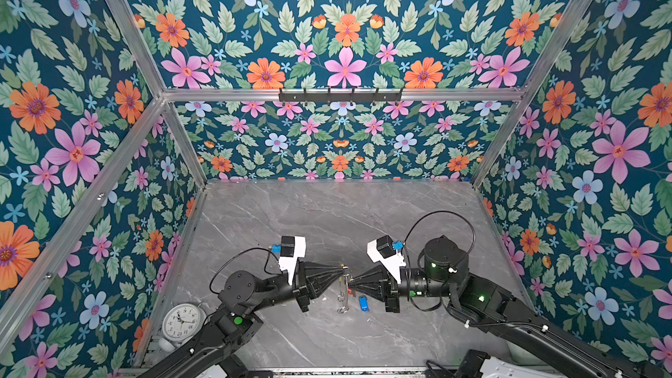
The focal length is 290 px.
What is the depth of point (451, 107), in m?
1.005
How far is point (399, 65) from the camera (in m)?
0.895
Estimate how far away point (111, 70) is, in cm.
75.7
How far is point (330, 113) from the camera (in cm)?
102.6
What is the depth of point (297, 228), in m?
1.080
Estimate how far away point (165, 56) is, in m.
0.867
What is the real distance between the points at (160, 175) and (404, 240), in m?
0.864
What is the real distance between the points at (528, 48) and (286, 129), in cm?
80.1
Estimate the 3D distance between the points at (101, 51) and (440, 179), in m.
1.231
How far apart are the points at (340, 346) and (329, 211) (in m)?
0.492
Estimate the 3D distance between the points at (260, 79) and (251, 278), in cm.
67.9
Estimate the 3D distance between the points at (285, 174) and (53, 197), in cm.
77.3
